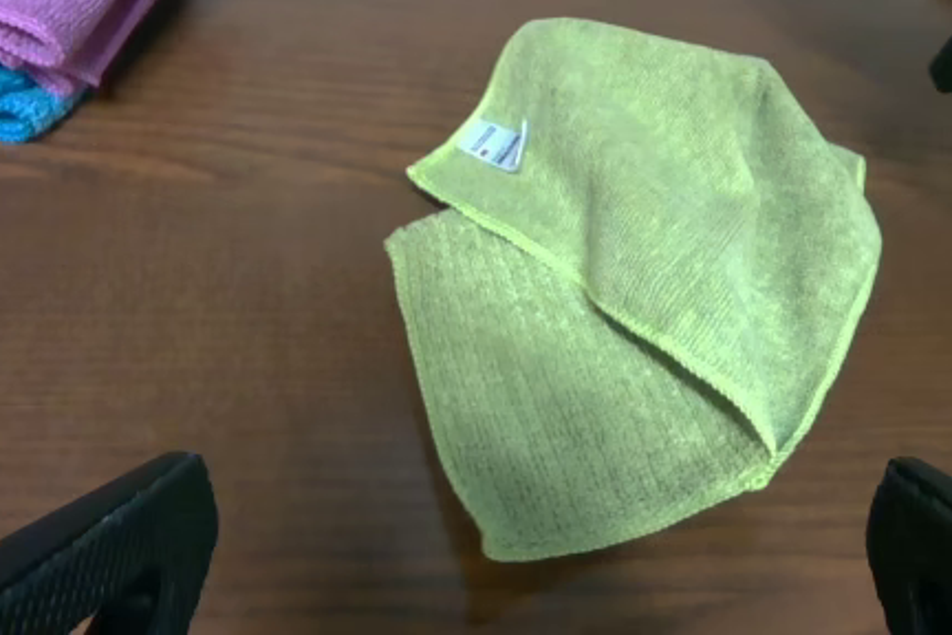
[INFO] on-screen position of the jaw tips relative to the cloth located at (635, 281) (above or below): below
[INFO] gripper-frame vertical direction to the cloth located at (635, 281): down
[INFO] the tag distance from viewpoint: 0.330 meters
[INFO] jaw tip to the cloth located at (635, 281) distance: 0.183 meters
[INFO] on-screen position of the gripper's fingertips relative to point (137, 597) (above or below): above
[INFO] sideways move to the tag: 0.021 meters left
